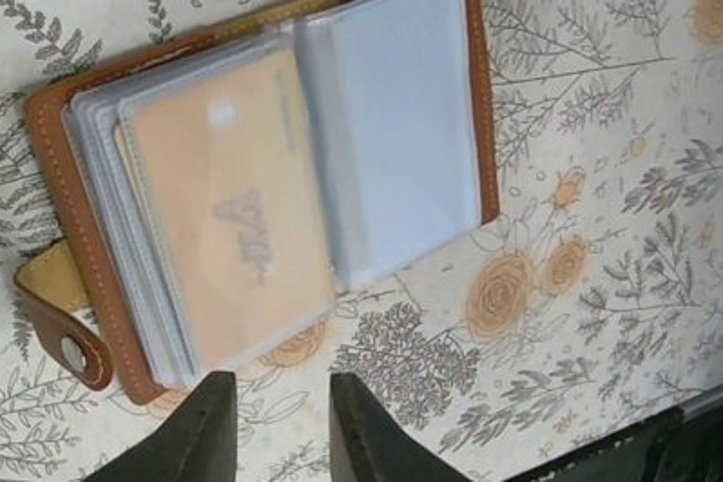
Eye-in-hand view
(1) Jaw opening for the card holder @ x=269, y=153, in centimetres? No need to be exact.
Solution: Close to 10 cm.
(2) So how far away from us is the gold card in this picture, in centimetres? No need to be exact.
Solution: Maybe 21 cm.
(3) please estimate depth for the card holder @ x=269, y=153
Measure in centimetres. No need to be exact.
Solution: Estimated at 23 cm.
